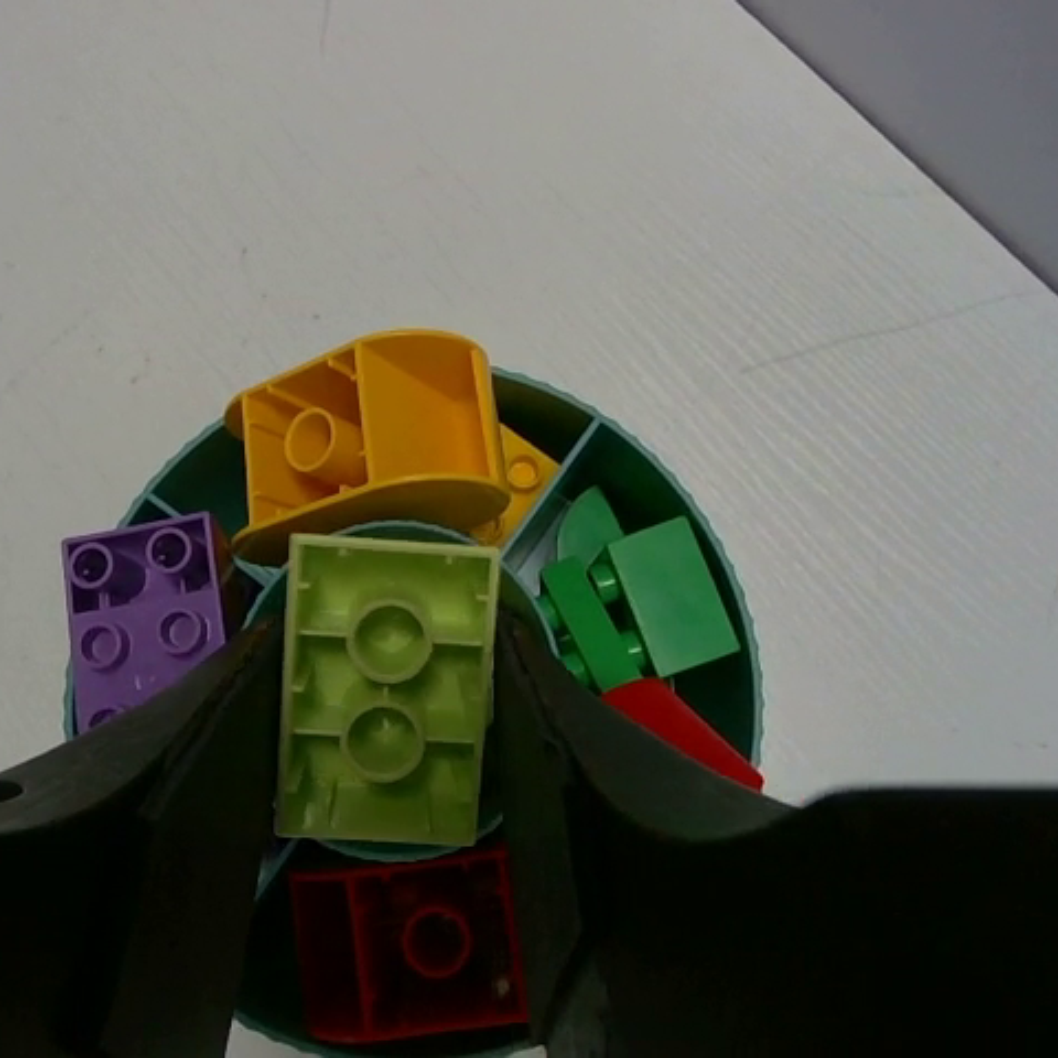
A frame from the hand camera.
(1) How far does the lime green lego at x=389, y=651 extend at its longest? Answer in inches. Digits only.
Solution: 2.0
(2) Between the purple lego at x=144, y=583 and the round teal bowl at x=594, y=452, what's the distance? Answer in inches. Digits only.
Solution: 4.1
(3) will need to grip the lime green lego at x=389, y=651, how wide is it
Answer in inches. Digits only.
Solution: 1.3
(4) Need the closer of the round teal bowl at x=594, y=452 and the lime green lego at x=389, y=651 to the camera.
Solution: lime green lego
